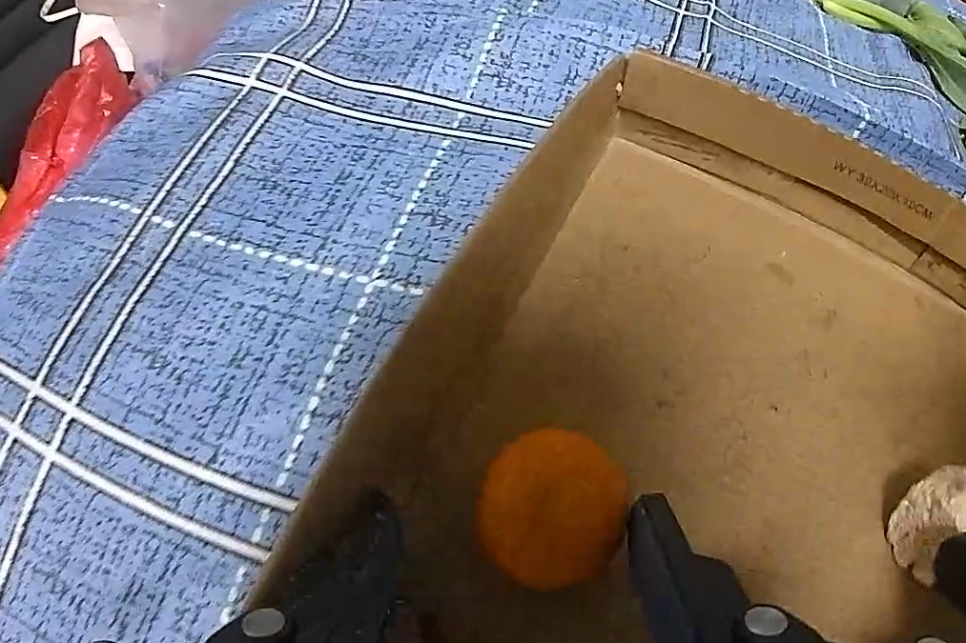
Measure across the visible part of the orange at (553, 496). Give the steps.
Real span ≈ 3.4 cm
Edge pixels: (537, 589), (565, 429)
Span in pixels = √((565 − 537)² + (589 − 429)²) = 162 px
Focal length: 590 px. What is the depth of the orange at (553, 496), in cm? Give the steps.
Distance from the camera = focal length × real span / span in pixels = 590 × 3.4 / 162 = 12.4 cm
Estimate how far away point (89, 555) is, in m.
0.120
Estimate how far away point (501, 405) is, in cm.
15.2
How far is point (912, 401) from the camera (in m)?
0.161
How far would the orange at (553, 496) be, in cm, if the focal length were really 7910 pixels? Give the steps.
Distance from the camera = focal length × real span / span in pixels = 7910 × 3.4 / 162 = 166.0 cm
